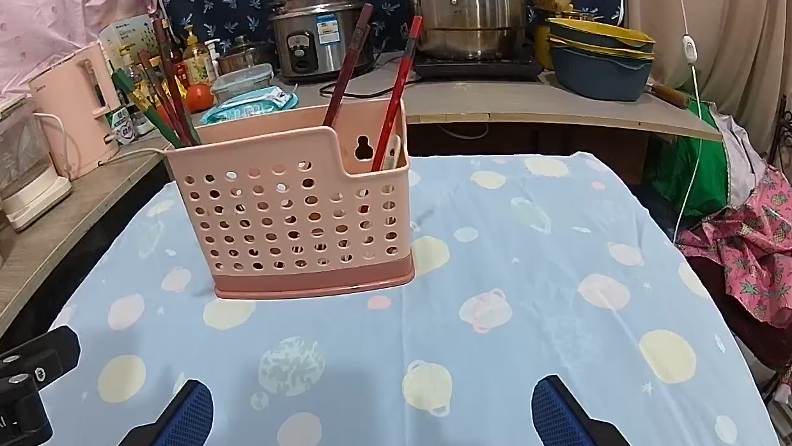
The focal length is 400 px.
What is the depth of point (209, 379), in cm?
27.9
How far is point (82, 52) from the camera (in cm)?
51.0
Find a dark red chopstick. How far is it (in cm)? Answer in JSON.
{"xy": [415, 26], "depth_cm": 27.6}
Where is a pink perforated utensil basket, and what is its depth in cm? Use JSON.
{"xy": [291, 211], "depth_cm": 29.3}
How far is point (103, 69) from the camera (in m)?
0.550
